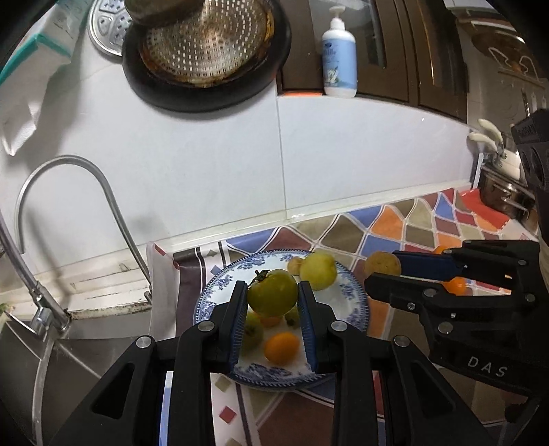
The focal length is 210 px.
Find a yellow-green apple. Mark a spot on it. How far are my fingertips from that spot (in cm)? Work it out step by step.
Where the fingertips would meet: at (271, 288), depth ≈ 13.1 cm
Yellow-green apple: at (317, 270), depth ≈ 25.8 cm
Ahead = object depth - fingertip depth = 25.8 - 13.1 = 12.7 cm
Right of the fingertips ≈ 5.7 cm
Down from the fingertips ≈ 1.3 cm
Distance = sqrt(ahead^2 + right^2 + down^2) = sqrt(12.7^2 + 5.7^2 + 1.3^2) = 14.0 cm
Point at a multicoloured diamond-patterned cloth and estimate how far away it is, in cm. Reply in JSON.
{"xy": [394, 223], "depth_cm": 38.6}
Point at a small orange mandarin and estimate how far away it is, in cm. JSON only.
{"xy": [281, 348], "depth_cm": 18.6}
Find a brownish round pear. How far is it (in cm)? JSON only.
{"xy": [381, 263], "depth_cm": 12.3}
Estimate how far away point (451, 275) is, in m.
0.100
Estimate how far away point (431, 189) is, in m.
0.430
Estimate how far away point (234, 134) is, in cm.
27.2
